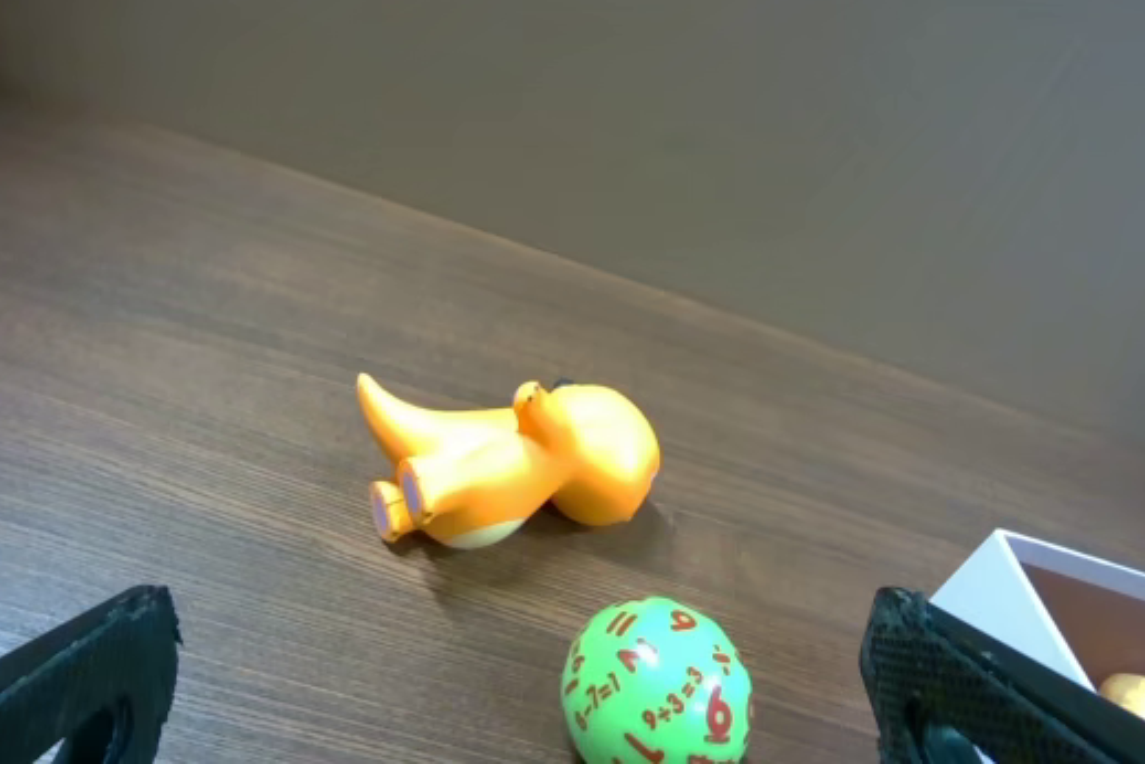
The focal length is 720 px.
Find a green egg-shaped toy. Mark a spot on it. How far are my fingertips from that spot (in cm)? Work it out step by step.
Where the fingertips would meet: pixel (519, 622), depth ≈ 9.5 cm
Green egg-shaped toy: pixel (658, 690), depth ≈ 22.5 cm
Forward = object depth - fingertip depth = 22.5 - 9.5 = 13.0 cm
Right of the fingertips ≈ 4.3 cm
Down from the fingertips ≈ 6.7 cm
Distance = √(forward² + right² + down²) = √(13.0² + 4.3² + 6.7²) = 15.2 cm
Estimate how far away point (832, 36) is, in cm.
51.2
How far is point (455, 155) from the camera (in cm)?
60.3
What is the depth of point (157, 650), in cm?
9.1
